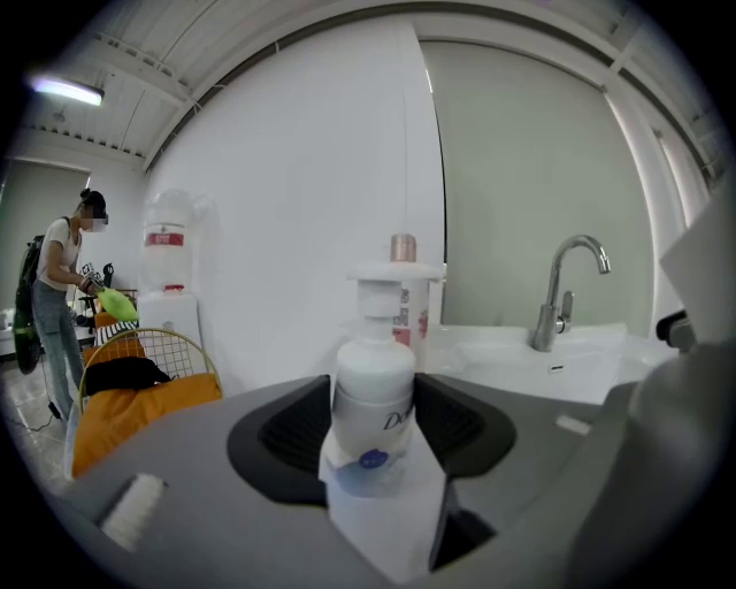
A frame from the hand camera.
> What's the as-the-crow-flies distance from point (474, 146) to point (476, 246)?
Options: 84 cm | 19 cm | 40 cm | 176 cm
40 cm
> Which of point (435, 422) and point (255, 318) is at the front, depth-wise?
Options: point (435, 422) | point (255, 318)
point (435, 422)
> Which is nearer to the camera, would you say: point (453, 183) or point (397, 346)?
Options: point (397, 346) | point (453, 183)
point (397, 346)
